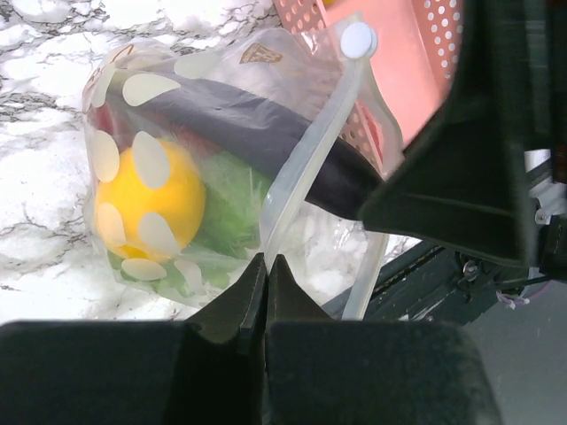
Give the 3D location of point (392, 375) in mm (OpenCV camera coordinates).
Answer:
(9, 14, 30)

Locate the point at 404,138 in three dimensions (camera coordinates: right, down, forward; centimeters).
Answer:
(15.1, -10.0, 44.4)

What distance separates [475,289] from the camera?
20.15 inches

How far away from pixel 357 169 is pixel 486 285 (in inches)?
16.78

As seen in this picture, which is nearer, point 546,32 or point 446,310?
point 546,32

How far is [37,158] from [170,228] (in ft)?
0.559

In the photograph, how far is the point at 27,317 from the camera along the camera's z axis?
28.9 cm

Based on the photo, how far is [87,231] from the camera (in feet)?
1.000

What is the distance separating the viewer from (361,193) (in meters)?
0.213

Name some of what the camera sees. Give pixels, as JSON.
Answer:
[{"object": "zipper strip", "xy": [306, 150]}, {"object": "clear dotted zip-top bag", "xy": [151, 177]}]

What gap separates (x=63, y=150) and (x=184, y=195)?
16.5 centimetres

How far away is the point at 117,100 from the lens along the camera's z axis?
0.676ft

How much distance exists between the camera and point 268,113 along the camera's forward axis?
197mm

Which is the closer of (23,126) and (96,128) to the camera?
(96,128)

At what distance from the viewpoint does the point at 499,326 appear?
1.780 ft

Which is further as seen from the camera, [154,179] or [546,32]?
[154,179]

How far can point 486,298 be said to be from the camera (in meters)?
0.527

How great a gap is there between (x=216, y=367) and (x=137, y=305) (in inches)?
12.35
